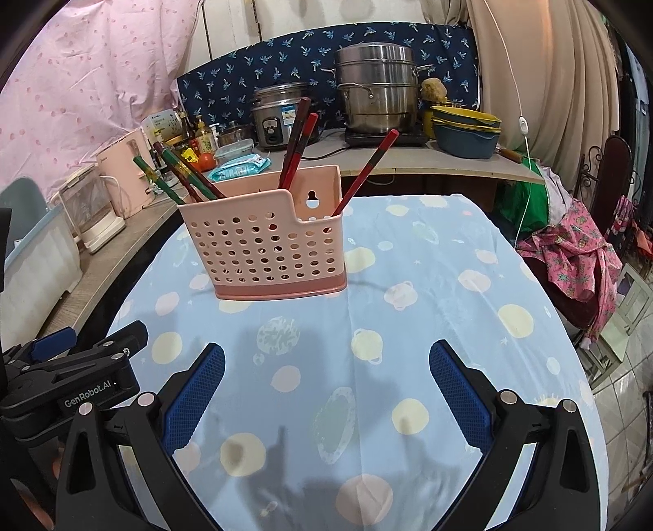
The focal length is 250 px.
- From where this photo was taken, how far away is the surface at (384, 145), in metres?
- About 0.184 m.
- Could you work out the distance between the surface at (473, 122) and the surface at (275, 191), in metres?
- About 0.652 m.
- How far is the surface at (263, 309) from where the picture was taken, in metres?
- About 0.309 m.
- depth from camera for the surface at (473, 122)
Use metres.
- About 0.532 m.
